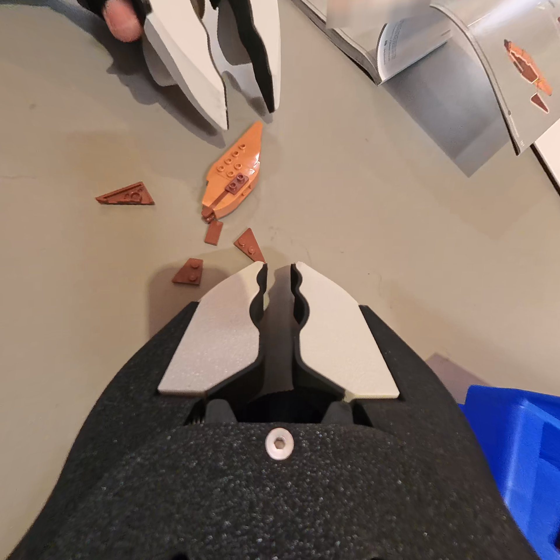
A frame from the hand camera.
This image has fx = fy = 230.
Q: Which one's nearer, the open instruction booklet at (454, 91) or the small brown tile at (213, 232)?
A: I'd say the small brown tile.
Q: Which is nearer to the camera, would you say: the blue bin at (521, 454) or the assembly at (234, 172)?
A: The blue bin is closest.
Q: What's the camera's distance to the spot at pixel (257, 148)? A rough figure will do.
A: That's 163 mm.
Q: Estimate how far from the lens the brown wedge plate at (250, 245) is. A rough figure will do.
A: It's about 153 mm away.
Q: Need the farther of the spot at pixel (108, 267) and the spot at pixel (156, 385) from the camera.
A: I think the spot at pixel (108, 267).
